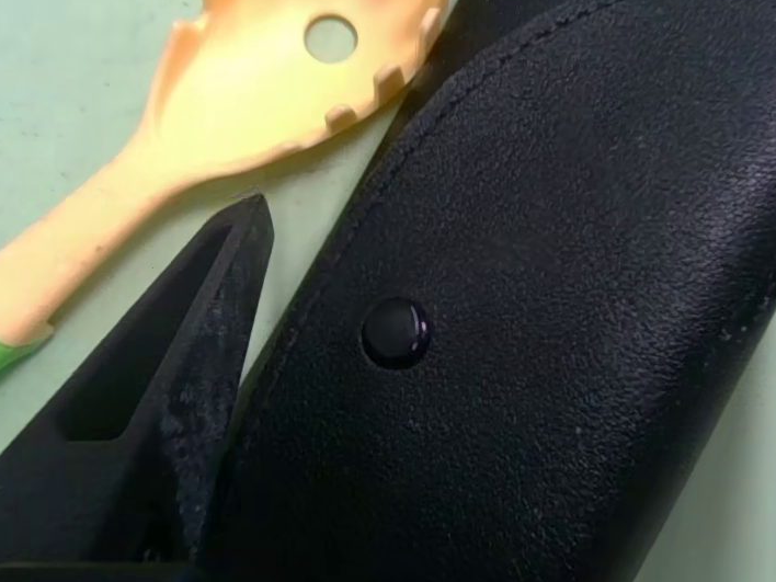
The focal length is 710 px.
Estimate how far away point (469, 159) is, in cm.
9.7
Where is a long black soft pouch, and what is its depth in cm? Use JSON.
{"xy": [586, 207], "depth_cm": 9.4}
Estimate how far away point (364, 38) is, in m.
0.133
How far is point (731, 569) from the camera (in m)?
0.135
